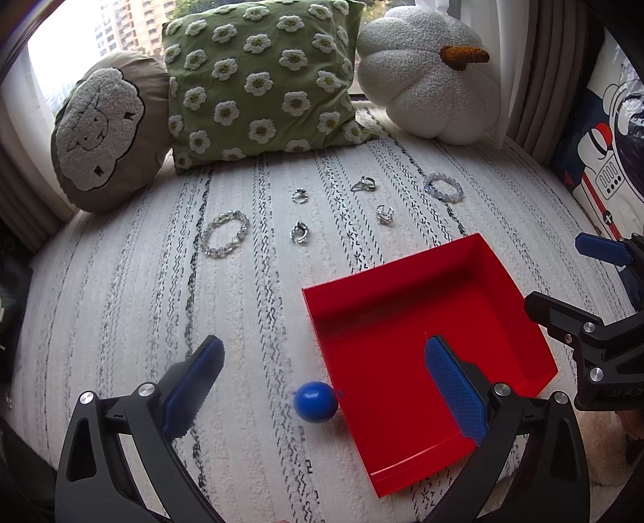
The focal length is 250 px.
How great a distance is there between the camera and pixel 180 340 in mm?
236

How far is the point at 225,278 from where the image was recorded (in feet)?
0.913

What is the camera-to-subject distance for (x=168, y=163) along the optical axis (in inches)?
17.96

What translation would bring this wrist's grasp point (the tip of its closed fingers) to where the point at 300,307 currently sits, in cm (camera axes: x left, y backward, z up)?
(2.1, -12.3, -0.6)

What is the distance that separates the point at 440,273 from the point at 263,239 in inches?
8.55

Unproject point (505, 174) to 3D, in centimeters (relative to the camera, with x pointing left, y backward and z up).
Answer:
(-38.3, -38.1, 19.2)

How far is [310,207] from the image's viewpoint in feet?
1.097

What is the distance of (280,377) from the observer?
21.4 centimetres

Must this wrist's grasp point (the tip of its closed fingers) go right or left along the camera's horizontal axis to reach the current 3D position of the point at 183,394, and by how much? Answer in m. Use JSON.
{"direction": "left", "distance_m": 0.048}

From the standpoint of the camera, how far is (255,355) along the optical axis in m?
0.227

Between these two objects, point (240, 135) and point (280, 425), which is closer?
point (280, 425)

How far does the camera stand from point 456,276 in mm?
258

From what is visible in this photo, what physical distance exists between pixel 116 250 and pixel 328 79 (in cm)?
47.0

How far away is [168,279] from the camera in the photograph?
0.926 feet

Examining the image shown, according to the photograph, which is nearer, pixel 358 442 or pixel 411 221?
pixel 358 442

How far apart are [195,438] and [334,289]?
0.205 metres

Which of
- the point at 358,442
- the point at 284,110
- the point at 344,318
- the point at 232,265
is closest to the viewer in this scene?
the point at 358,442

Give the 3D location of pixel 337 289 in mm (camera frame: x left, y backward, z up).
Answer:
(-15, -217, -20)

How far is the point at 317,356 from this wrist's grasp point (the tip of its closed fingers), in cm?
10.6

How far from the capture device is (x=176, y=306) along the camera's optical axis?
260mm

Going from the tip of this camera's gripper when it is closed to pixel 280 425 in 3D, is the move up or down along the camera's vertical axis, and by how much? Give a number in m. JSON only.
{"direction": "down", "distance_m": 0.108}

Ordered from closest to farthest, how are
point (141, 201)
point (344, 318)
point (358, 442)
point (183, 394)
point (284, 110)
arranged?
1. point (183, 394)
2. point (358, 442)
3. point (344, 318)
4. point (284, 110)
5. point (141, 201)

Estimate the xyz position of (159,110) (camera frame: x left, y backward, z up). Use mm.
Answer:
(311, -328, 303)

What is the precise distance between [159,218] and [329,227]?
28.8 centimetres

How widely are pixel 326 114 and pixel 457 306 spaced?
0.353m

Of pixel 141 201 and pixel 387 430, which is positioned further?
pixel 141 201

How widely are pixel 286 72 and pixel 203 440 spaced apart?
513 millimetres
